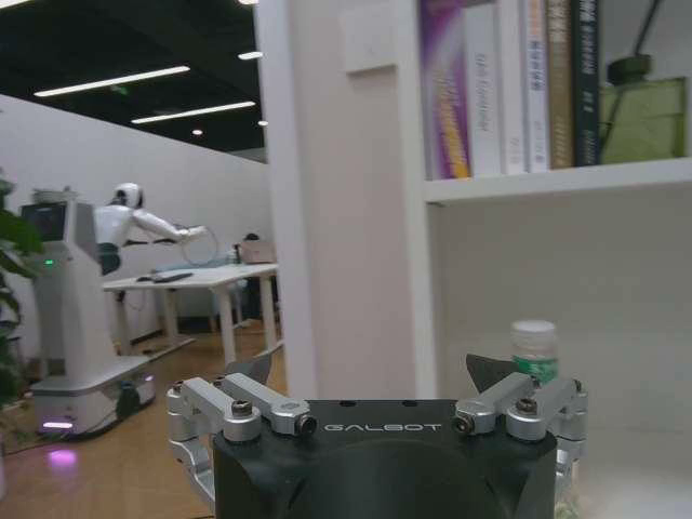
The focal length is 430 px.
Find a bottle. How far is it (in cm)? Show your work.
Pixel: (534, 337)
Endpoints: (512, 352), (555, 350)
Apparent span = sqrt((555 - 512)**2 + (352 - 350)**2) = 43 px
Actual span ~ 3.9 cm
Distance = focal length * actual span / apparent span = 430 * 3.9 / 43 = 39.0 cm
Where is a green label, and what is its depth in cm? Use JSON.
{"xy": [544, 368], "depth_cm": 39.9}
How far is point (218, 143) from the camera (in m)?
6.025
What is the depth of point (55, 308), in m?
2.170
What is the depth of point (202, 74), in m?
5.671
